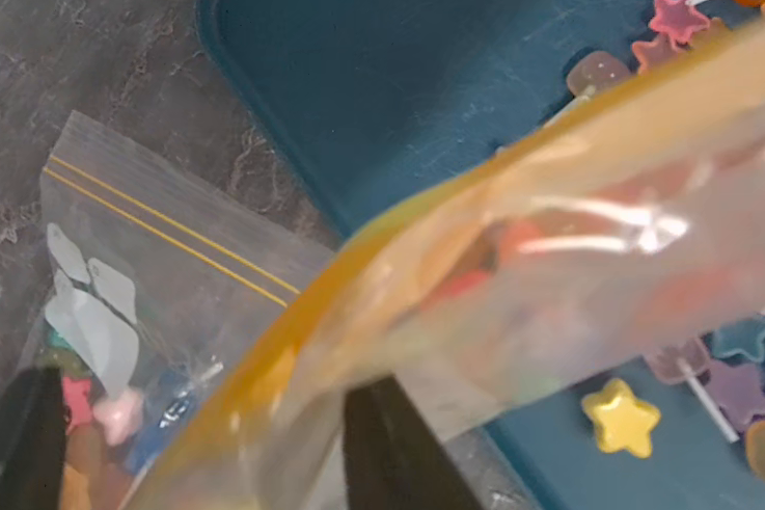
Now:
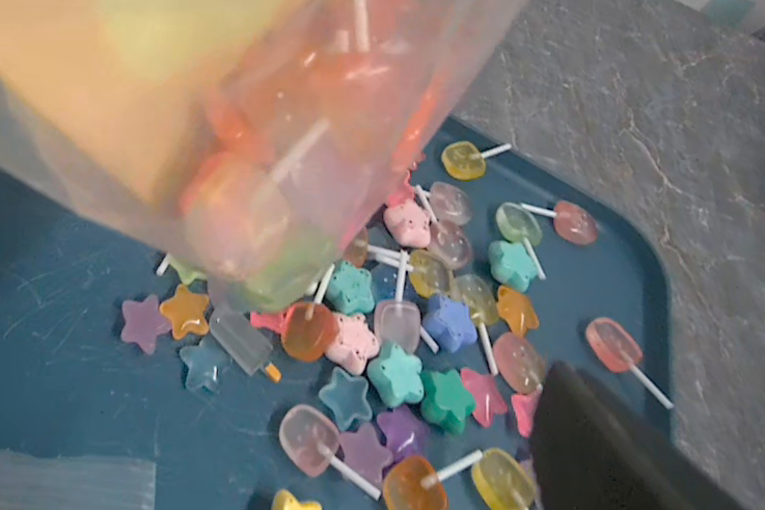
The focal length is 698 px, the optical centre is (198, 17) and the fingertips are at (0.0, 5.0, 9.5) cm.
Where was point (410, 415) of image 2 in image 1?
out of view
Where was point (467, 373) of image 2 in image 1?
out of view
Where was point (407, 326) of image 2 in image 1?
out of view
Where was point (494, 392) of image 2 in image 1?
out of view
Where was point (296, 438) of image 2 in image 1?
[656, 344]
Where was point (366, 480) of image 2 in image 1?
[724, 414]
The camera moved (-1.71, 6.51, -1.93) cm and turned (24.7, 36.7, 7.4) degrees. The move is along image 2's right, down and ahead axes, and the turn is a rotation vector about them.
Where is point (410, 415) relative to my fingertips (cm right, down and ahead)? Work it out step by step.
Same point in image 1: out of view, so can't triangulate
Depth by eye ≈ 29.1 cm
Right of the camera ≈ 8.8 cm
Down from the camera ≈ 15.6 cm
From the fingertips = (right, down, depth) - fingertips = (8.8, 15.6, 29.1) - (0.0, 5.0, 9.5) = (8.8, 10.6, 19.6) cm
Between the fingers? no
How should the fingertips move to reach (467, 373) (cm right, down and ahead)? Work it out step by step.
Same point in image 1: out of view, so can't triangulate
Depth by eye ≈ 30.8 cm
Right of the camera ≈ 11.9 cm
Down from the camera ≈ 14.7 cm
From the fingertips = (right, down, depth) - fingertips = (11.9, 14.7, 30.8) - (0.0, 5.0, 9.5) = (11.9, 9.7, 21.3) cm
Between the fingers? no
